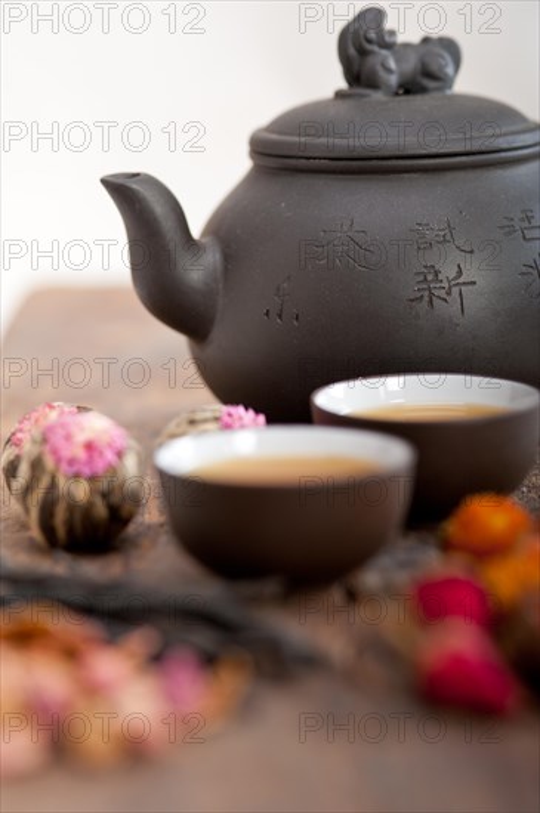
What's the biggest dimension of the ceramic tea cup located at (284, 497) in centimeters? About 5.6 centimeters.
Camera distance of the white cup rim located at (281, 445) in centimeters? About 54.5 centimeters.
longest dimension the white cup rim located at (281, 445)
Answer in centimeters. About 6.1 centimeters.
Seen from the camera, which is farther off, the teapot lid knob located at (394, 58) or the blooming tea ball located at (80, 481)? The teapot lid knob.
the teapot lid knob located at (394, 58) broader than 7 centimeters Nope.
